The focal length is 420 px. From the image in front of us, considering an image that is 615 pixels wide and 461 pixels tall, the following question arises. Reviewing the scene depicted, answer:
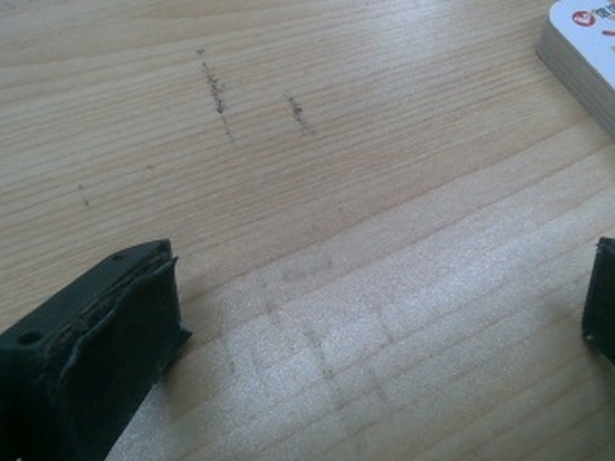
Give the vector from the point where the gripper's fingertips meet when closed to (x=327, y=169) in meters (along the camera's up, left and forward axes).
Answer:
(0.024, 0.012, 0.004)

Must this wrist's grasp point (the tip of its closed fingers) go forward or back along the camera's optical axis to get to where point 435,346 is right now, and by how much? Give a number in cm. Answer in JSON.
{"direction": "back", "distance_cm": 1.9}

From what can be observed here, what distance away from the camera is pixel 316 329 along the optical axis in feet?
0.319

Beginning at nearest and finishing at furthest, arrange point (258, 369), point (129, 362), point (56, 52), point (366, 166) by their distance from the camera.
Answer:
point (129, 362) → point (258, 369) → point (366, 166) → point (56, 52)

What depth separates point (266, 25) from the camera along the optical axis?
0.145 meters

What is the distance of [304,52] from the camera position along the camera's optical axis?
138mm

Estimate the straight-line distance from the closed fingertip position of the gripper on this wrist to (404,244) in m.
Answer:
0.011

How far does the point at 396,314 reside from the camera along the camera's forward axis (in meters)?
0.097

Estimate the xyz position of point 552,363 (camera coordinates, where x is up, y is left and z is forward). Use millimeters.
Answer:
(-30, -55, 89)

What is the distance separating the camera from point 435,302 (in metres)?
0.098

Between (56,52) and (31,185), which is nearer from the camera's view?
(31,185)

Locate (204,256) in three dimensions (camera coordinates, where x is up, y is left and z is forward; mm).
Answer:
(-7, 26, 108)

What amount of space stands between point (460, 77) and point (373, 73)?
27mm

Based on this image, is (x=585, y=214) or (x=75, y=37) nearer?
(x=585, y=214)

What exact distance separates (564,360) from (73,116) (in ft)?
0.492

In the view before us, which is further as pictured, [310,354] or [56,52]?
[56,52]

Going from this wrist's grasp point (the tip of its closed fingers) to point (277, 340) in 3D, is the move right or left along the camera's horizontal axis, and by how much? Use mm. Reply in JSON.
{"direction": "left", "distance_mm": 24}

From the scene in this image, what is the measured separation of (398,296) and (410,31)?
3.68 inches

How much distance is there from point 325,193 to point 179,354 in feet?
0.177

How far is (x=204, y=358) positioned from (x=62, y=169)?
0.232ft

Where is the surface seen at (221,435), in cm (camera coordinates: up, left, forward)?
(-4.3, 1.8, 8.9)

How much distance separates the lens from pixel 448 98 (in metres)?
0.125

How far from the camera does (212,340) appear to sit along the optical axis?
9.8 cm

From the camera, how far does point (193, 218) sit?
113 mm

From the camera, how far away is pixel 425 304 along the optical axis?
0.098 m

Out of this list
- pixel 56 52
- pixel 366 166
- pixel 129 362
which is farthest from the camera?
pixel 56 52

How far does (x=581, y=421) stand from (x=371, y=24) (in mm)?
131
